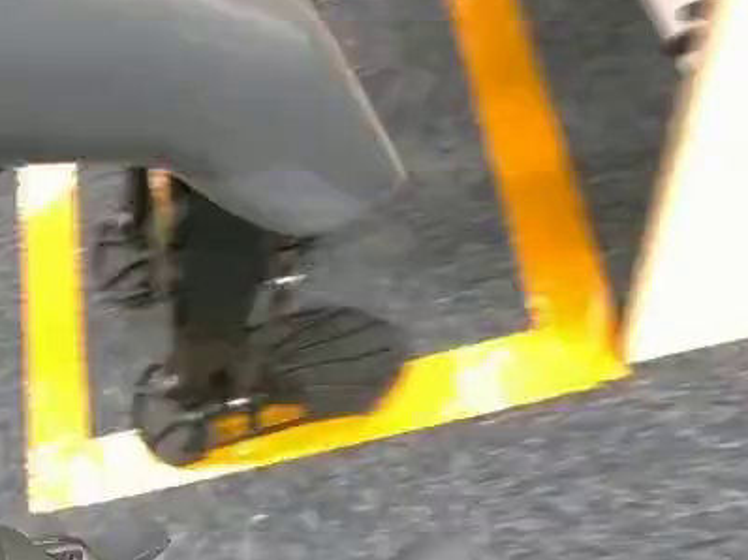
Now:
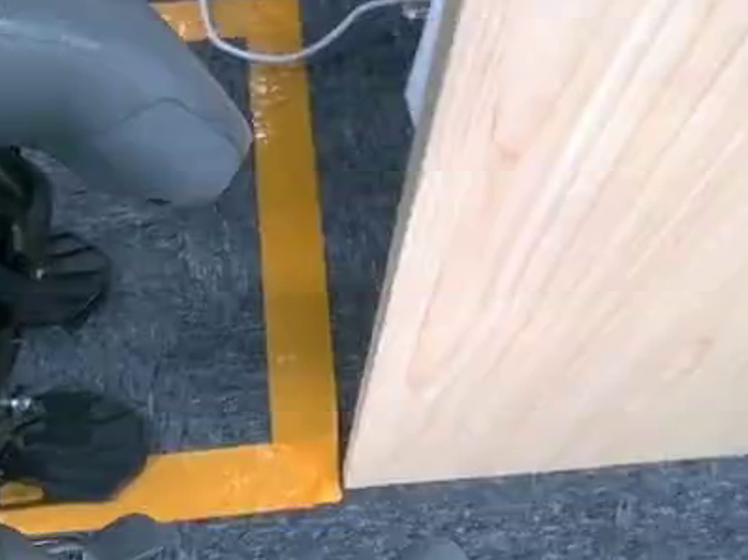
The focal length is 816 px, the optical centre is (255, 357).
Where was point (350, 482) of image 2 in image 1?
[635, 355]
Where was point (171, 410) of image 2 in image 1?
[420, 313]
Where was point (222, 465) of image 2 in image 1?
[486, 359]
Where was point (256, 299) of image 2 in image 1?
[491, 187]
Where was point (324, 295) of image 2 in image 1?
[562, 171]
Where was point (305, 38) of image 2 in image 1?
out of view
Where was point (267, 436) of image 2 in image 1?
[529, 323]
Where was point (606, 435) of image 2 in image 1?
out of view
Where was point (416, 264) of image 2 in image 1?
out of view
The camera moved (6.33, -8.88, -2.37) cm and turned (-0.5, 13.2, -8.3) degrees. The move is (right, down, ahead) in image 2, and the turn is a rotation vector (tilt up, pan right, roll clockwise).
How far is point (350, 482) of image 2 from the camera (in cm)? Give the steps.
Same point in image 1: (635, 355)
Lens distortion: small
With the camera's turn undone = (635, 355) rotated by (0.5, -13.2, 8.3) degrees = (423, 386)
Shift in y = 386 - 482 = -96 px
Pixels from centre = 386 - 357 = 29 px
Depth = (focal length * move down - pixels from centre * move ahead) / shift = (816 * (-8.88) - 29 * (-2.37)) / (-96) = (-7246.08 - (-68.73)) / (-96) = -7177.35 / (-96) = 74.8 cm
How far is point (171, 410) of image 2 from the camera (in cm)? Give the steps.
Same point in image 1: (420, 313)
Lens distortion: small
With the camera's turn undone = (420, 313) rotated by (0.5, -13.2, 8.3) degrees = (235, 317)
Shift in y = 317 - 410 = -93 px
Pixels from centre = 317 - 357 = -40 px
Depth = (focal length * move down - pixels from centre * move ahead) / shift = (816 * (-8.88) - (-40) * (-2.37)) / (-93) = (-7246.08 - 94.8) / (-93) = -7340.88 / (-93) = 78.9 cm
